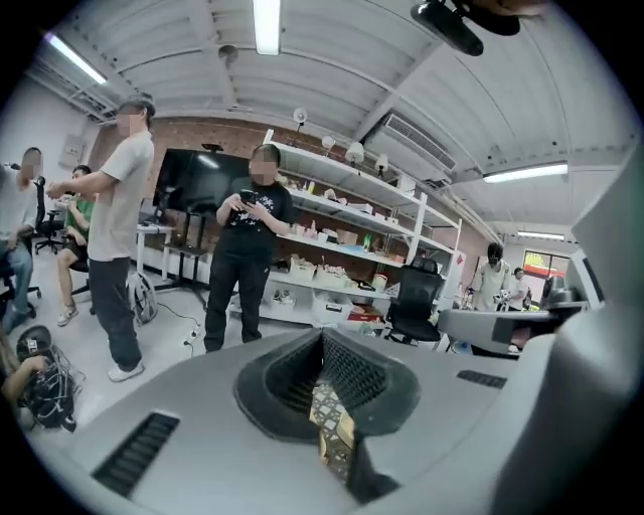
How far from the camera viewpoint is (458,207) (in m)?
2.42

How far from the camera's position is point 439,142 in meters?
1.52

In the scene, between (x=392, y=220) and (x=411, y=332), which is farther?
(x=392, y=220)

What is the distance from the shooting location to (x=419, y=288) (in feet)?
5.01

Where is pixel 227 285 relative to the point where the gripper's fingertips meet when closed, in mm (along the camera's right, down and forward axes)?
(-609, 149, 782)

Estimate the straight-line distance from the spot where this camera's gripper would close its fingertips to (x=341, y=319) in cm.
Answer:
147.1

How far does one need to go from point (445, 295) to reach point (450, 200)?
5.891ft

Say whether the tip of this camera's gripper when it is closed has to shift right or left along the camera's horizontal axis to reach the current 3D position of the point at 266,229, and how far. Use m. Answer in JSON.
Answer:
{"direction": "left", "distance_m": 0.342}

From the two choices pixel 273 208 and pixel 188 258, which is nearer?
pixel 273 208

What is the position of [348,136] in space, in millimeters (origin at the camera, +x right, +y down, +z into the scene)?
(470, -1938, 2093)

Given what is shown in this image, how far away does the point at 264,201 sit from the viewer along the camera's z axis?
2.891 feet

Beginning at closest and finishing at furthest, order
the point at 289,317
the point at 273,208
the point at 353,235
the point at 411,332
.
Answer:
the point at 273,208, the point at 411,332, the point at 289,317, the point at 353,235

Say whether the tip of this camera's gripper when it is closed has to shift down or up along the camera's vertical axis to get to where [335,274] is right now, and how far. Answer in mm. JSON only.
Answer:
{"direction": "down", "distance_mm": 148}

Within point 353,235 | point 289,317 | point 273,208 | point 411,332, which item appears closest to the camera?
point 273,208

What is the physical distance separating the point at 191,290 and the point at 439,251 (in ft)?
12.37

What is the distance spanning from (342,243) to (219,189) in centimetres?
147.2

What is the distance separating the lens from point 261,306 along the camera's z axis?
151.5cm

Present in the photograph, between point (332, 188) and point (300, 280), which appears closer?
point (300, 280)

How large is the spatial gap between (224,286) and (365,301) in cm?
200.5

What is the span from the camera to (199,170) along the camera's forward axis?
1.23m

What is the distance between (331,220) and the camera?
2041 millimetres

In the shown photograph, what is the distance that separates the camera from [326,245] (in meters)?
1.49

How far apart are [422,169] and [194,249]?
127.68 inches

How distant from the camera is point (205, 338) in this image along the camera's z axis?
87.5 cm

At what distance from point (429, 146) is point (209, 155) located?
8.604 feet

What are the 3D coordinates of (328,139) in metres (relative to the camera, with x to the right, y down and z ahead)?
(0.093, -1.248, 1.409)

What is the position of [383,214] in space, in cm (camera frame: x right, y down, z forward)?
(99.4, -61.6, 221.3)
